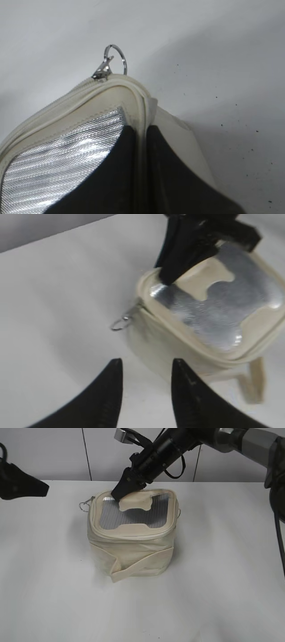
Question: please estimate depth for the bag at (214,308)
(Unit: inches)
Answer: 10.4in.

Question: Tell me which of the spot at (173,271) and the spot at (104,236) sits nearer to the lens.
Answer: The spot at (173,271).

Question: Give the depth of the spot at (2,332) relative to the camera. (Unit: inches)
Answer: 13.7in.

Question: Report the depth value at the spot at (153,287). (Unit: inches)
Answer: 10.5in.

